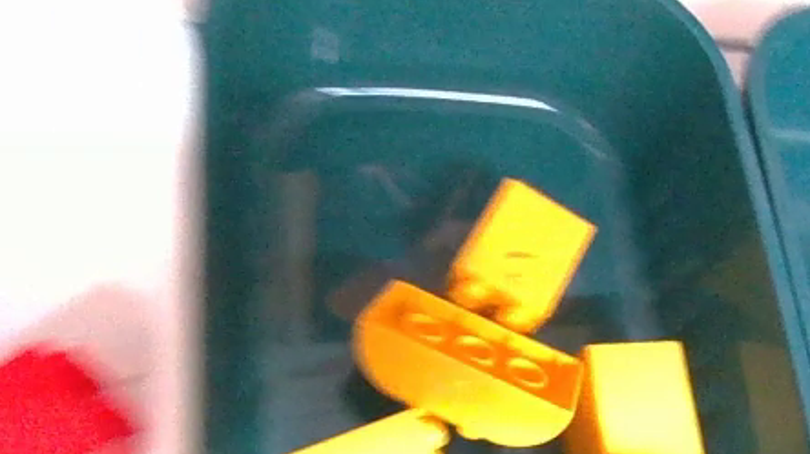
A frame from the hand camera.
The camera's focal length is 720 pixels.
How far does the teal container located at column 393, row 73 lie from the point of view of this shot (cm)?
around 25.7 cm
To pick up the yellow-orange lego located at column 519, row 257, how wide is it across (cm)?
around 3.4 cm
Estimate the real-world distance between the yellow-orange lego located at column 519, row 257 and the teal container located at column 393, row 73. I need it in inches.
around 3.4 in
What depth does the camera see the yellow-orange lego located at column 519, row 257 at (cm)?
around 22.5 cm
